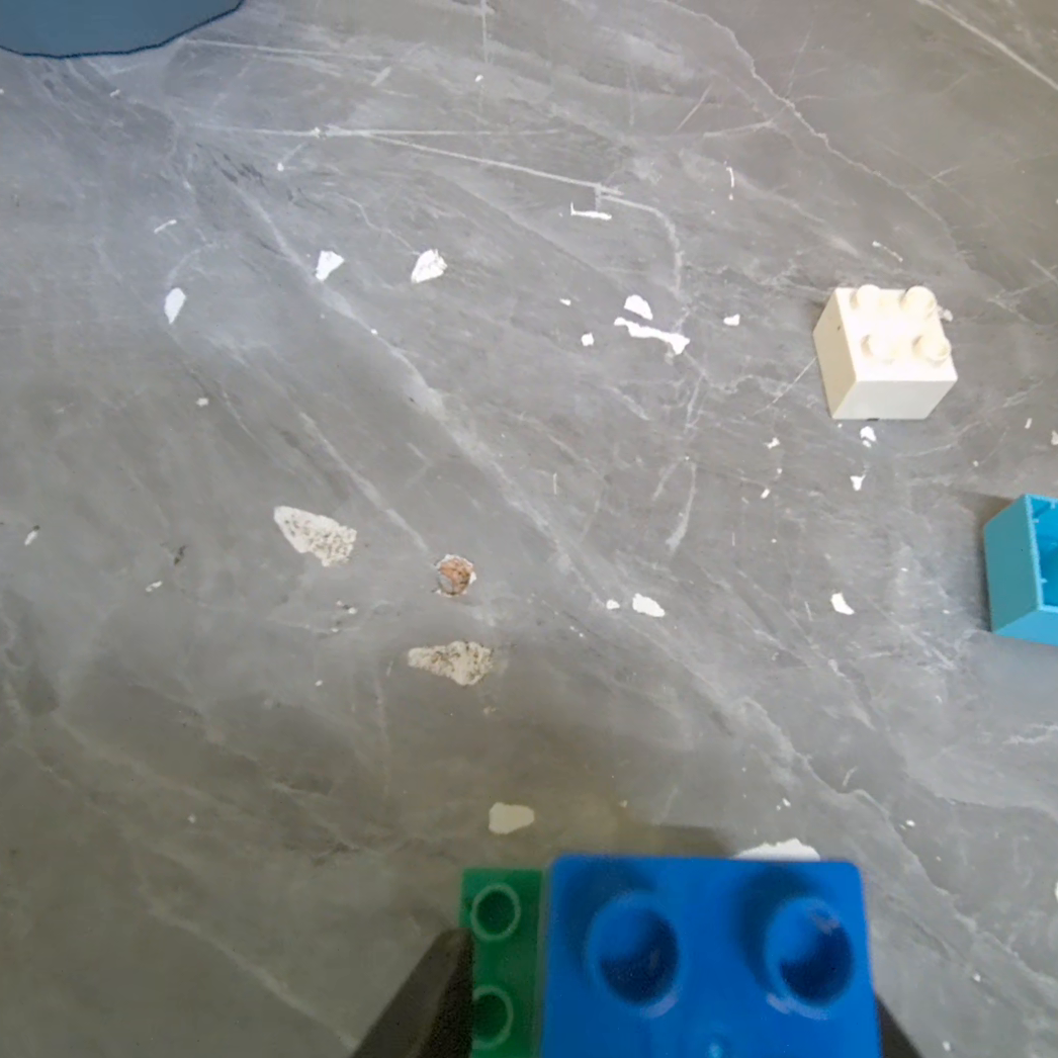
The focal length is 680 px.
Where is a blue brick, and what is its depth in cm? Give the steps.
Location: (709, 1035)
Edges: (541, 1033), (878, 1033)
Apparent span = 878 − 541 = 337 px
True span ≈ 3.2 cm
Distance from the camera = focal length × true span ÷ apparent span = 680 × 3.2 ÷ 337 = 6.5 cm
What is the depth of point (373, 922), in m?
0.145
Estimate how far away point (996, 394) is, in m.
0.223
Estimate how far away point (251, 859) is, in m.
0.146
